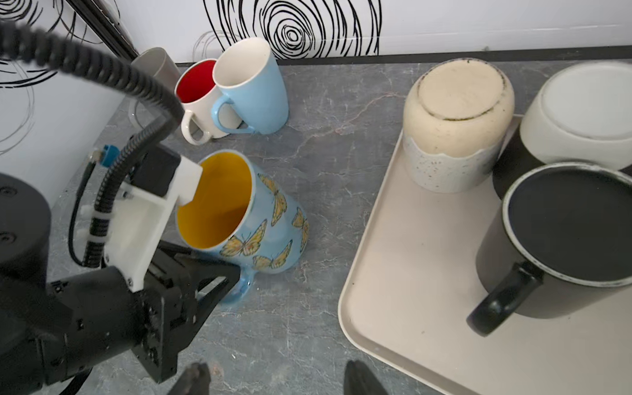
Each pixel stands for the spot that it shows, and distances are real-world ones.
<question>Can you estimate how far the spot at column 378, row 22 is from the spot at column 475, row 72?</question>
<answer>Around 0.228 metres</answer>
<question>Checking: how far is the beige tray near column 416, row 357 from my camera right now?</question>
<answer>Around 0.280 metres</answer>
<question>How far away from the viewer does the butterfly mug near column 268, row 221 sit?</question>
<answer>Around 0.254 metres</answer>
